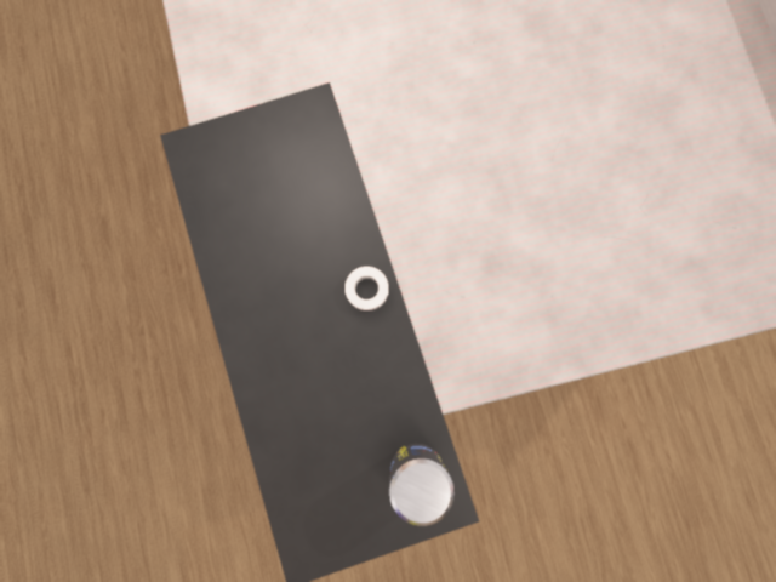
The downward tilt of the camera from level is 81 degrees.
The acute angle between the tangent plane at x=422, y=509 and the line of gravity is 90 degrees.
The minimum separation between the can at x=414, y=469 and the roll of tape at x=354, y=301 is 0.177 m.
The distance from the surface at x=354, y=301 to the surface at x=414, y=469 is 0.226 m.
